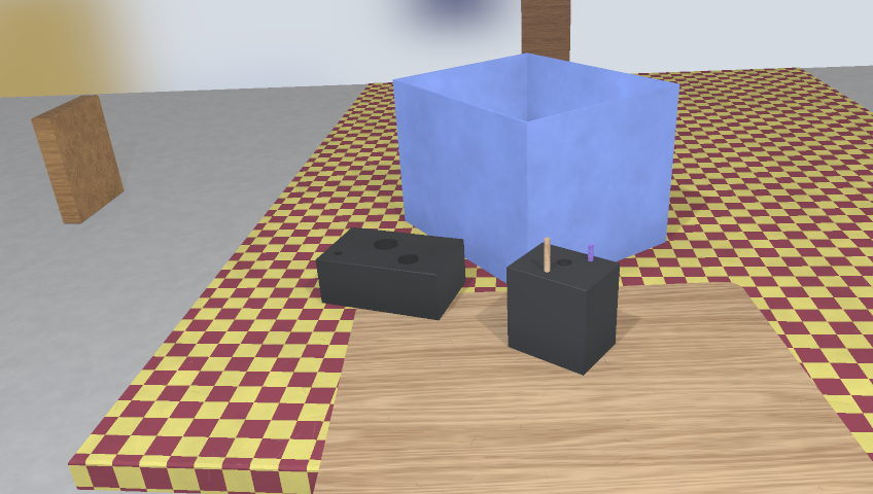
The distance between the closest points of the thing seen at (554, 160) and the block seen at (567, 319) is 0.042 metres.
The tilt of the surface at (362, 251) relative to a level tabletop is 0°.
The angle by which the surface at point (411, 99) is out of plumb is 0°.
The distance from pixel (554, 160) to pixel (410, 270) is 0.165 metres.
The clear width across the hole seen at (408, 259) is 0.021 metres.
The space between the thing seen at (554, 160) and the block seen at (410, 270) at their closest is 0.030 metres.
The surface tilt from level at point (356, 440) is 0°.
